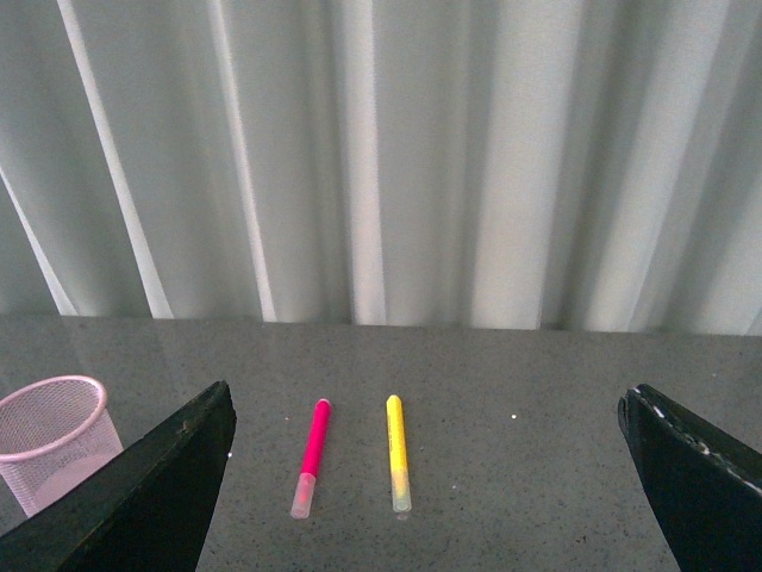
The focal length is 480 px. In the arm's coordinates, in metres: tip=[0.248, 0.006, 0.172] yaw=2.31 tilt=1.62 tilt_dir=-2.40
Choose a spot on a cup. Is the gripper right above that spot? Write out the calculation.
Cup: at (41, 423)
Going straight down, the gripper lands: below the picture
Offset right in the picture ≈ -0.299 m
Offset up in the picture ≈ 0.220 m
Picture right, in the arm's axes = (cos(yaw), sin(yaw)) = (cos(2.31), sin(2.31)) = (-0.674, 0.739)
Picture up, in the arm's axes = (-sin(yaw), cos(yaw)) = (-0.739, -0.674)
Move = offset right × picture right + offset up × picture up = -0.299 × (-0.674, 0.739) + 0.220 × (-0.739, -0.674) = (0.039, -0.369) m
Goal = tip + move = (0.248, 0.006) + (0.039, -0.369) = (0.287, -0.363) m
Length of the move = √(0.039² + (-0.369)²) = 0.371 m
Lined up (within 0.02 m)? 0.371 ≥ 0.02, so no
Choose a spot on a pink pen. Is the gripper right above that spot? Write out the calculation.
Pink pen: at (305, 487)
Going straight down, the gripper lands: below the picture
Offset right in the picture ≈ -0.083 m
Offset up in the picture ≈ 0.212 m
Picture right, in the arm's axes = (cos(yaw), sin(yaw)) = (cos(2.31), sin(2.31)) = (-0.674, 0.739)
Picture up, in the arm's axes = (-sin(yaw), cos(yaw)) = (-0.739, -0.674)
Move = offset right × picture right + offset up × picture up = -0.083 × (-0.674, 0.739) + 0.212 × (-0.739, -0.674) = (-0.101, -0.204) m
Goal = tip + move = (0.248, 0.006) + (-0.101, -0.204) = (0.147, -0.198) m
Length of the move = √((-0.101)² + (-0.204)²) = 0.228 m
Lined up (within 0.02 m)? 0.228 ≥ 0.02, so no
